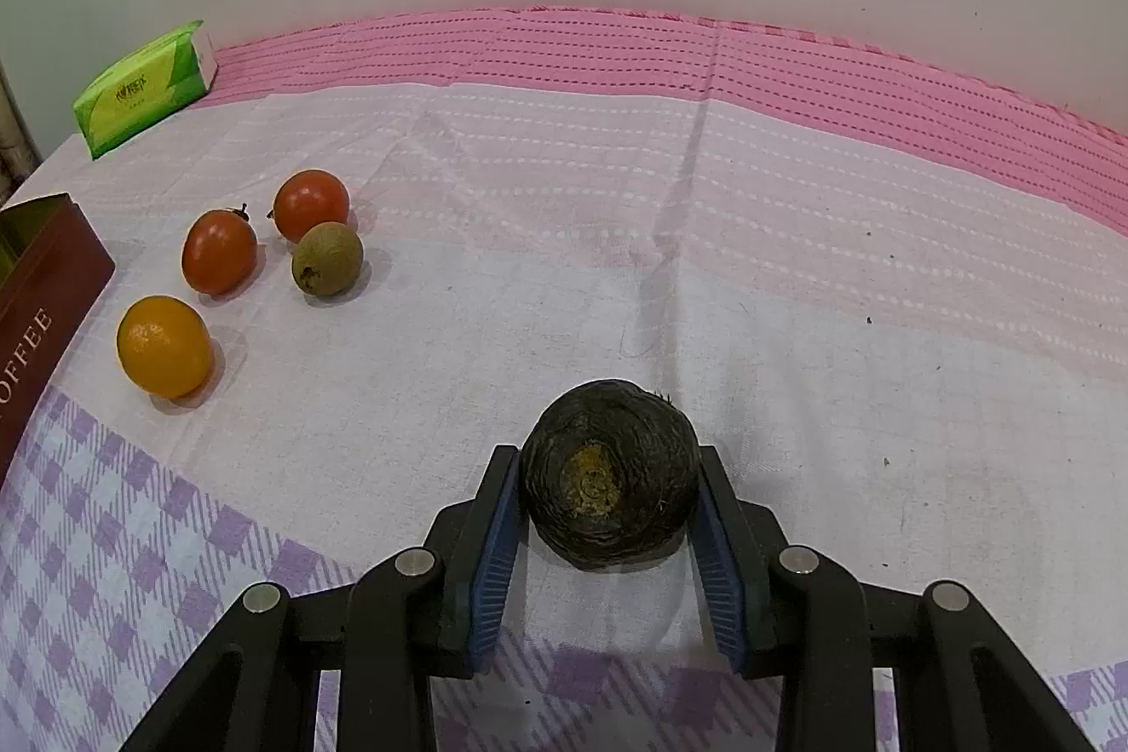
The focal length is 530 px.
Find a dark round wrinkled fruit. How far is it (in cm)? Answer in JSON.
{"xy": [612, 458], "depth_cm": 10.5}
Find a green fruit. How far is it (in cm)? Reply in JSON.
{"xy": [329, 259], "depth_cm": 15.5}
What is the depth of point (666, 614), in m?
0.105
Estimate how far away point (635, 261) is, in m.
0.175
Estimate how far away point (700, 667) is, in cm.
9.7
